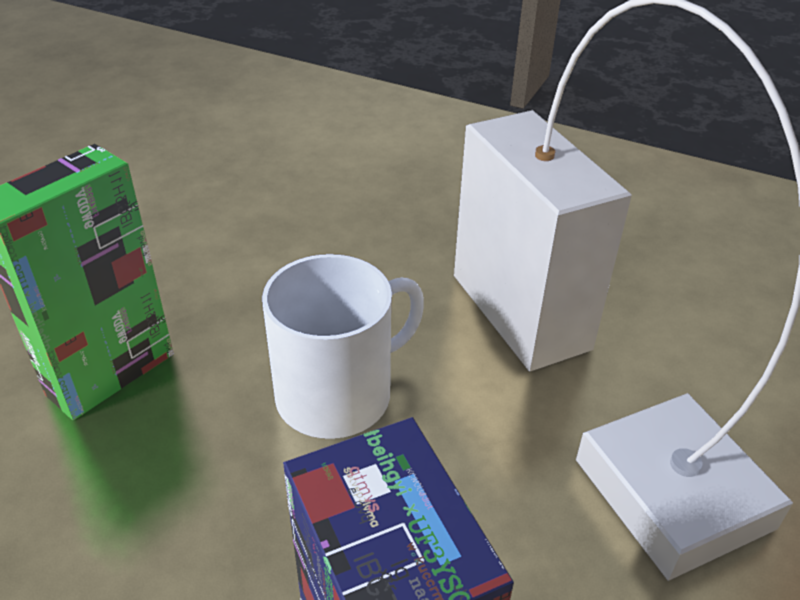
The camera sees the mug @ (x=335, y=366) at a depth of 533 millimeters.
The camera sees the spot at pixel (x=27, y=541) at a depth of 515 millimeters.
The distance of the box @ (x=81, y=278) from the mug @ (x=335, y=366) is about 180 millimeters.
